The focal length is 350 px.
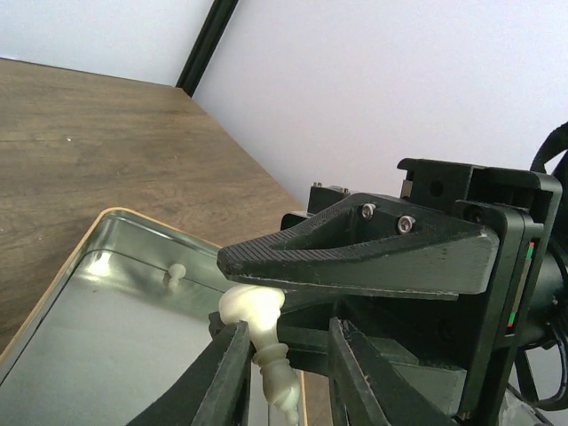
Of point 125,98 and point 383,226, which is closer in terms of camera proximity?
point 383,226

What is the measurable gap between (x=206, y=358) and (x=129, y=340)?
23.3cm

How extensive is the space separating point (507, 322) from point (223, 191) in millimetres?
426

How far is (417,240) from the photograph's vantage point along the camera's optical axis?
3.98 inches

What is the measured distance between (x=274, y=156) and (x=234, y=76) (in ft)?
0.606

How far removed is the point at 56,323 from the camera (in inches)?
9.60

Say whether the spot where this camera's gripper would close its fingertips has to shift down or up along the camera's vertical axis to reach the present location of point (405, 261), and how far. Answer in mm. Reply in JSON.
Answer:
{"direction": "up", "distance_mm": 22}

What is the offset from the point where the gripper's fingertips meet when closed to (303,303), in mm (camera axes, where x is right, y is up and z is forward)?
(6, 1, 41)

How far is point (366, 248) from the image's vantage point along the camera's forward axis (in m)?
0.102

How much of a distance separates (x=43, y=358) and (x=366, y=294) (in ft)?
0.754

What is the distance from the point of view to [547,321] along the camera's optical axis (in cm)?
13.4

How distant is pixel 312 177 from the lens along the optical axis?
0.639 meters

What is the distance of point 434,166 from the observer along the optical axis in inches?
5.34

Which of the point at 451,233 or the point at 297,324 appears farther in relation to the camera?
the point at 297,324

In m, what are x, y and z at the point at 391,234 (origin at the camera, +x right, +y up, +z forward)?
(0.037, -0.007, 0.122)

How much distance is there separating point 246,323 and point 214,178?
0.438 metres

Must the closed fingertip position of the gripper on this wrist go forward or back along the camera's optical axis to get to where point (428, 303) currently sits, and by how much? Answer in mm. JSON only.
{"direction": "forward", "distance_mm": 30}

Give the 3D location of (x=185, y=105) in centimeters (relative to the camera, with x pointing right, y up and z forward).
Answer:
(-19.0, 20.8, 64.9)

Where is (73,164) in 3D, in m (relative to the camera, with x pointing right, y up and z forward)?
(-0.231, 0.055, 0.371)

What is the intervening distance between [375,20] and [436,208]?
51.9 centimetres

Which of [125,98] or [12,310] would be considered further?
[125,98]

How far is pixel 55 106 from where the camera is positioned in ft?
1.406

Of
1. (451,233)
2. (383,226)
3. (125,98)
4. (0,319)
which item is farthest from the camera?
(125,98)

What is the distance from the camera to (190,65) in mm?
713

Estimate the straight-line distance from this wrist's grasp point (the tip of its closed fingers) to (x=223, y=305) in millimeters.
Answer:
22

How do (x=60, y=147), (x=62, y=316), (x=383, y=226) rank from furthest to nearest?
1. (x=60, y=147)
2. (x=62, y=316)
3. (x=383, y=226)

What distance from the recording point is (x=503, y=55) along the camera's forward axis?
1.536ft
